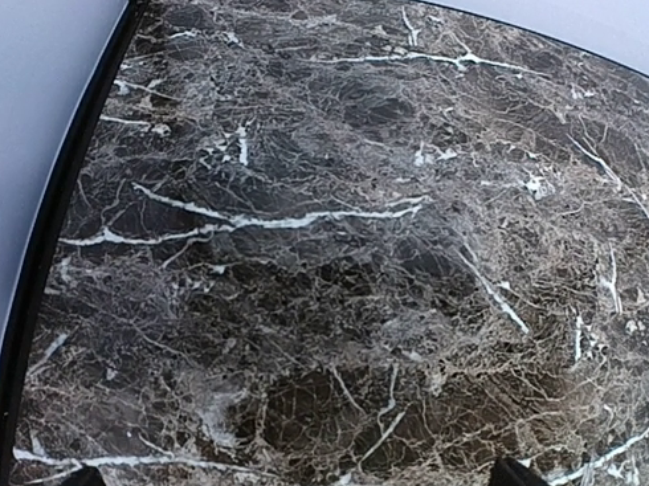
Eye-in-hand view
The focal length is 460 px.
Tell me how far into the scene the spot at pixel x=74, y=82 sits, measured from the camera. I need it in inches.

14.8

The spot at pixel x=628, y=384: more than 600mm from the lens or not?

no

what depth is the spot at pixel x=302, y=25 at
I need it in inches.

17.0

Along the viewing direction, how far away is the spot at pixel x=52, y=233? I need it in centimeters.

30.8

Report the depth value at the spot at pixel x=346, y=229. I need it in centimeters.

34.2

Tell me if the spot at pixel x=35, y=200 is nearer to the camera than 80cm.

yes

